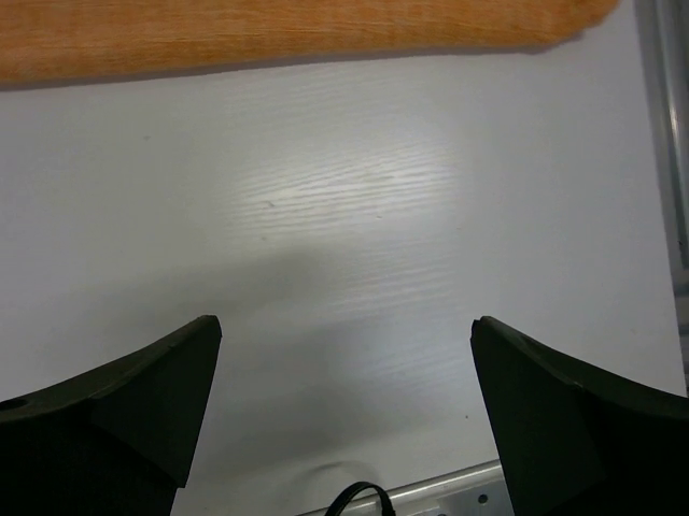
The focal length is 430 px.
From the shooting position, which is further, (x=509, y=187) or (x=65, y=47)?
(x=509, y=187)

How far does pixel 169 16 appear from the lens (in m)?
0.214

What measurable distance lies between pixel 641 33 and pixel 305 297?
0.277 metres

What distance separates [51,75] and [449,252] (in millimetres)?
236

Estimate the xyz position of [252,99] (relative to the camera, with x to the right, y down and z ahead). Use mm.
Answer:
(-57, -93, 239)

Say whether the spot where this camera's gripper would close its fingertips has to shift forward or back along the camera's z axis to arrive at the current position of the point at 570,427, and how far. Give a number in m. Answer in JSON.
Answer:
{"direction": "back", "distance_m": 0.064}

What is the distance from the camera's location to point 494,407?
0.419 ft

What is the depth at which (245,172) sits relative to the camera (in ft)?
0.788

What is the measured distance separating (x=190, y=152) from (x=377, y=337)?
0.495 feet

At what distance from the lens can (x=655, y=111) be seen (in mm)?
284

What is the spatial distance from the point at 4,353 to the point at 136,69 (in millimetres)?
168

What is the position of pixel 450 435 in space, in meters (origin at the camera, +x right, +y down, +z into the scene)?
(0.061, 0.108, 0.262)

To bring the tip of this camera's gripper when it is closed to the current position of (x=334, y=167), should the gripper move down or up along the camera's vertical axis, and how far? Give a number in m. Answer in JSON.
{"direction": "up", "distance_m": 0.078}

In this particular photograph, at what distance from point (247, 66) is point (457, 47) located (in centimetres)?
12.5

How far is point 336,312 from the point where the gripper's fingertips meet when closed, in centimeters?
10.1

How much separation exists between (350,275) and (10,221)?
186mm

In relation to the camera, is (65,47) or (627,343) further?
(627,343)

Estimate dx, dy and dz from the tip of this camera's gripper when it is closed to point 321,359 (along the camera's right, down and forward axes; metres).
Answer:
(-0.015, 0.035, 0.101)

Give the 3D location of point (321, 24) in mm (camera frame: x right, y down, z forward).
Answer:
(-16, -126, 221)

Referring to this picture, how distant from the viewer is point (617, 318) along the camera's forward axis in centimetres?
27.6

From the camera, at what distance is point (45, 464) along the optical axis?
0.063 m

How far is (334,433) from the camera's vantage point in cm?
25.2

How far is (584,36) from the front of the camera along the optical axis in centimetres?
26.5

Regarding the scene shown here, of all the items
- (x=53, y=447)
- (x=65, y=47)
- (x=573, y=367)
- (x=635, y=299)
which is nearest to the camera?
(x=53, y=447)

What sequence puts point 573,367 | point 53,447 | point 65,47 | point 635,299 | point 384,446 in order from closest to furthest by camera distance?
point 53,447
point 573,367
point 65,47
point 384,446
point 635,299

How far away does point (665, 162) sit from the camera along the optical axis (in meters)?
0.290

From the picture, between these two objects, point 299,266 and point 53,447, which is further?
point 299,266
